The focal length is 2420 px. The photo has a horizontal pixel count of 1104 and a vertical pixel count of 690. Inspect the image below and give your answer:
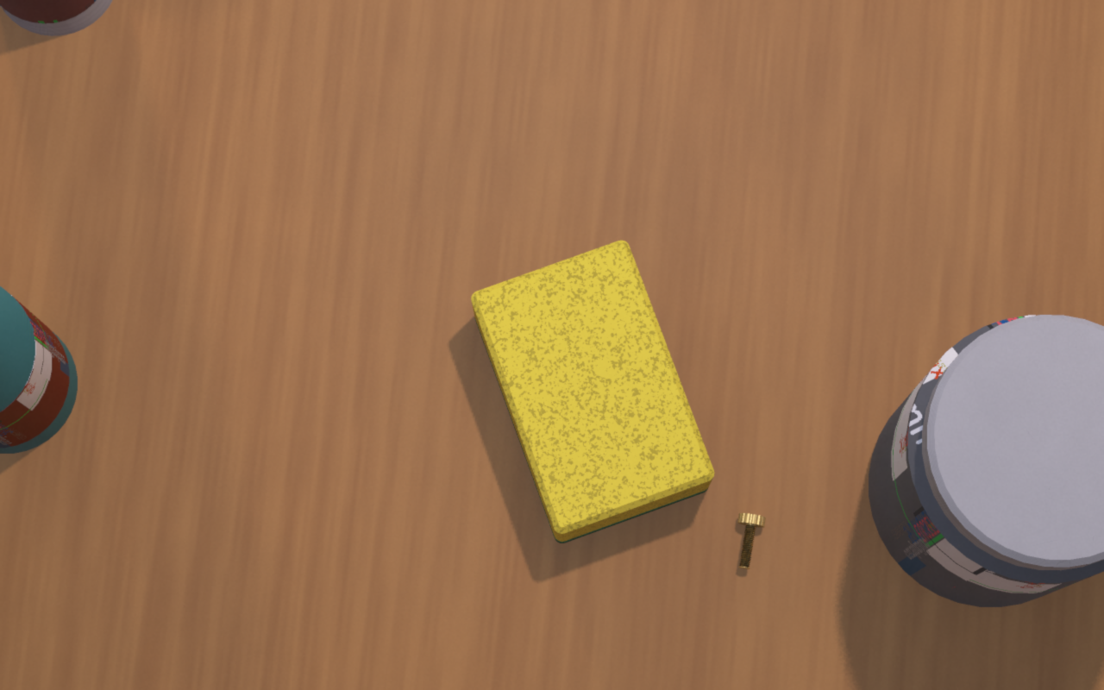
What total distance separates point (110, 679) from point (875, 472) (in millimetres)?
277

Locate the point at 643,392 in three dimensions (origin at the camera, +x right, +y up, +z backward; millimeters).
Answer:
(32, -16, -829)

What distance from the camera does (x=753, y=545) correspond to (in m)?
0.856

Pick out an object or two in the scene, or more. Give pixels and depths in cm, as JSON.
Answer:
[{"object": "bolt", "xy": [749, 536], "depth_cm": 85.1}, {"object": "sponge", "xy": [592, 392], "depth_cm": 83.0}]

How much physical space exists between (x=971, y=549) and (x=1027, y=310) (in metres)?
0.152

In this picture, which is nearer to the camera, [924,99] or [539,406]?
[539,406]

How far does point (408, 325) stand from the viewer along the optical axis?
872 millimetres

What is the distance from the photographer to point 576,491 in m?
0.823

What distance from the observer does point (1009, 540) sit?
2.391 ft

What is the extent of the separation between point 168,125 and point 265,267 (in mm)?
65

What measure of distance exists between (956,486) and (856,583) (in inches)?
5.11

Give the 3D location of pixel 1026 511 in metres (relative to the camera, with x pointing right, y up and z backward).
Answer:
(0.143, -0.050, -0.730)

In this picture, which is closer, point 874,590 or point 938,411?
point 938,411

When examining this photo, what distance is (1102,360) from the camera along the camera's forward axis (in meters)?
0.738

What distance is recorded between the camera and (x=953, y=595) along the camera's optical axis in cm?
83.2

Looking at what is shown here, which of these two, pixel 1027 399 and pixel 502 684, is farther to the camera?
pixel 502 684

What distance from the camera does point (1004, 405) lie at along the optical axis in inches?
28.98

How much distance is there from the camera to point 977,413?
736 millimetres
